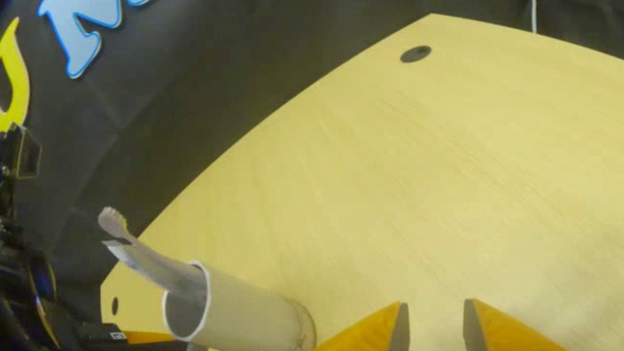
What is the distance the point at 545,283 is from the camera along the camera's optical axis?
159 millimetres

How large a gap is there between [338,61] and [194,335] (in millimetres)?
536

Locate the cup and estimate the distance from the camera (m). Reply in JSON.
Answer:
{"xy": [237, 319], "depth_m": 0.200}

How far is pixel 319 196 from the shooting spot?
35.1 centimetres

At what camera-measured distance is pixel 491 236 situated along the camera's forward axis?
8.17 inches

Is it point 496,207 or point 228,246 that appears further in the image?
point 228,246

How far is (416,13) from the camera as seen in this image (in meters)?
0.54

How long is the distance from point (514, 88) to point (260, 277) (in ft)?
1.21

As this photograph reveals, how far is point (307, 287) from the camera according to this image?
0.28 m

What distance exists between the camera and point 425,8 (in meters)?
0.53

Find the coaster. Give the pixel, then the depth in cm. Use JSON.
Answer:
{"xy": [305, 323], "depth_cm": 25.1}

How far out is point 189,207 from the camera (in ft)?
1.78

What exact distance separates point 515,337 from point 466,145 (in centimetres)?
23.3

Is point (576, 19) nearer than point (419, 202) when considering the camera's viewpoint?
No

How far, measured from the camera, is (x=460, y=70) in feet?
1.19

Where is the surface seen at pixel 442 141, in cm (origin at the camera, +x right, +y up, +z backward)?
(12.9, 4.1, -30.1)

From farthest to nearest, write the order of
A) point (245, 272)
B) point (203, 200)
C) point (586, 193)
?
point (203, 200) → point (245, 272) → point (586, 193)

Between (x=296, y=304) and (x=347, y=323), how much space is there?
0.183 feet

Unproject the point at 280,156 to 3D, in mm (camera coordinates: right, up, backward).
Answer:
(-45, 31, -454)
